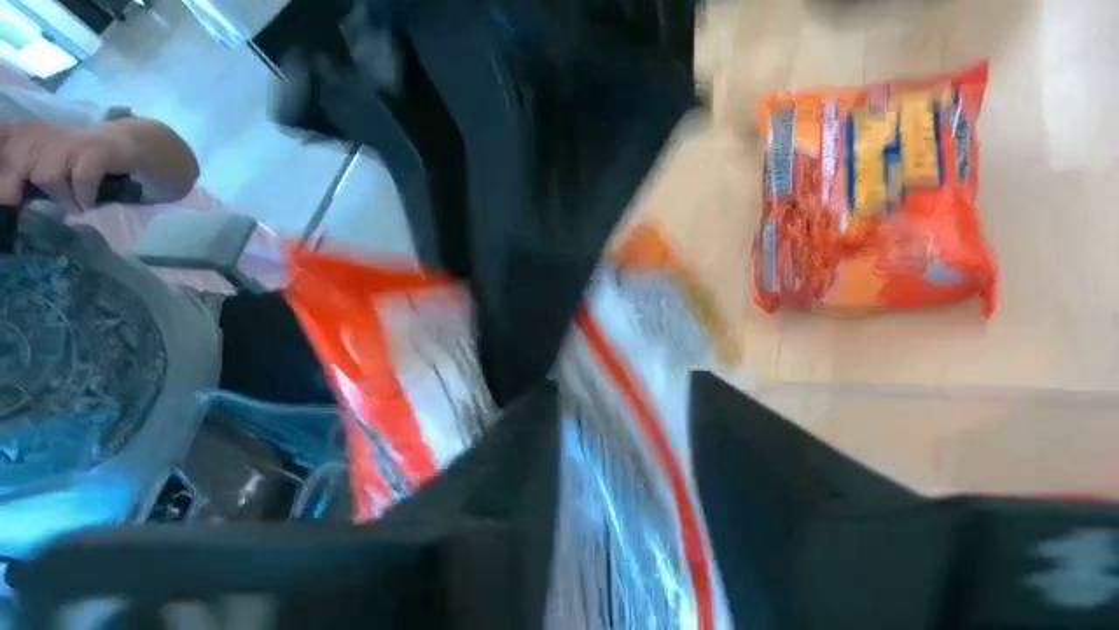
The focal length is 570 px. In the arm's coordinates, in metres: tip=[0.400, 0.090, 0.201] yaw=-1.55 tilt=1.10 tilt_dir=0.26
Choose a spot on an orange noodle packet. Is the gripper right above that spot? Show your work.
Orange noodle packet: pixel (868, 244)
Where the gripper would land: (776, 621)
Gap right in the picture ≈ 0.088 m
Gap up in the picture ≈ 0.155 m
Picture right, in the arm's axes = (cos(yaw), sin(yaw)) = (cos(-1.55), sin(-1.55)) = (0.021, -1.000)
Picture up, in the arm's axes = (-sin(yaw), cos(yaw)) = (1.000, 0.021)
Move = gap right · picture right + gap up · picture up = 0.088 · (0.021, -1.000) + 0.155 · (1.000, 0.021) = (0.157, -0.085) m
Goal = tip + move = (0.400, 0.090) + (0.157, -0.085) = (0.557, 0.005) m
Length of the move = √(0.157² + (-0.085)²) = 0.179 m
Lined up (within 0.02 m)? 0.179 ≥ 0.02, so no
